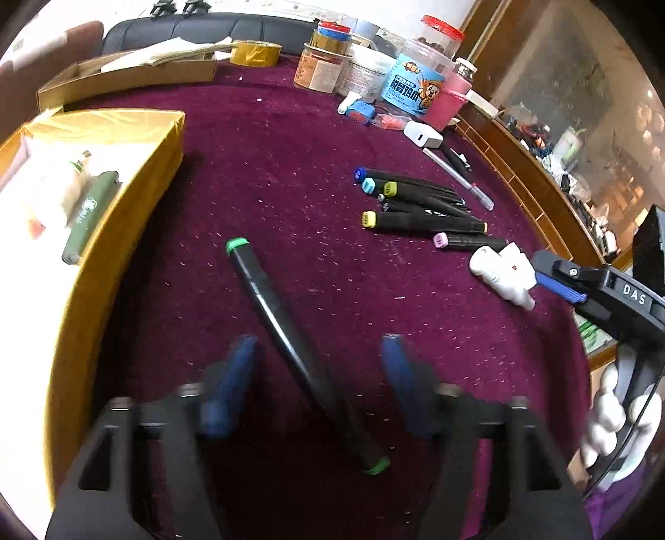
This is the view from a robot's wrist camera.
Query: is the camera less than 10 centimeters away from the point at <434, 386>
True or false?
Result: True.
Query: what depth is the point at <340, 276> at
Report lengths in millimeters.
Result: 166 millimeters.
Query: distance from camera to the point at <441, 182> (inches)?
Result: 12.4 inches.
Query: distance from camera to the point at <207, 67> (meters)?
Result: 0.248 meters.
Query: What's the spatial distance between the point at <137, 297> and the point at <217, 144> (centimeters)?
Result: 15.8 centimeters.
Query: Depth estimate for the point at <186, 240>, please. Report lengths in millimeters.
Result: 138 millimeters.
